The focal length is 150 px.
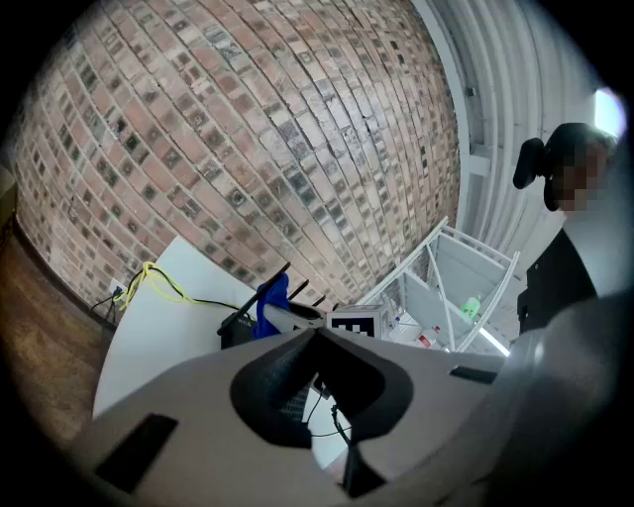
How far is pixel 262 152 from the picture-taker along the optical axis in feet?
1.26

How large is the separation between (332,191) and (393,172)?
35.1 cm

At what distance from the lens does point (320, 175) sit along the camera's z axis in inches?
19.50

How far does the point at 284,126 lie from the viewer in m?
0.37

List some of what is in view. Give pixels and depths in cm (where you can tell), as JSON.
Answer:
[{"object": "router", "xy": [238, 324]}, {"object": "cloth", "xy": [269, 301], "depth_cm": 25.7}]

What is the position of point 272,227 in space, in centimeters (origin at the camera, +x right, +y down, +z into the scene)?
(-15.4, -8.6, 51.4)

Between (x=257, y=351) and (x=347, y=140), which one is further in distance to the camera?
(x=347, y=140)

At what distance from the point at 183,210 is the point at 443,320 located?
1.48 meters

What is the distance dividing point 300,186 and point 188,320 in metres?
0.49

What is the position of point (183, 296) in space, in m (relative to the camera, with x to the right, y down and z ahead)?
(-0.305, 0.104, 0.270)

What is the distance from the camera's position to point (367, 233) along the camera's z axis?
73.0 centimetres

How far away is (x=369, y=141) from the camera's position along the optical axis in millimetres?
498

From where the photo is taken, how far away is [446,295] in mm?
1357

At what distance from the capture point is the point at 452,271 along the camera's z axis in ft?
3.56

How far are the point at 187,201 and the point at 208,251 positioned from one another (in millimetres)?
177

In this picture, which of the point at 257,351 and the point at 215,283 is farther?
the point at 215,283

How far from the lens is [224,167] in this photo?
36.1 centimetres

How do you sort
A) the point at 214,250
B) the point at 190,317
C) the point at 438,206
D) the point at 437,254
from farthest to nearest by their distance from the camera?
1. the point at 437,254
2. the point at 438,206
3. the point at 214,250
4. the point at 190,317
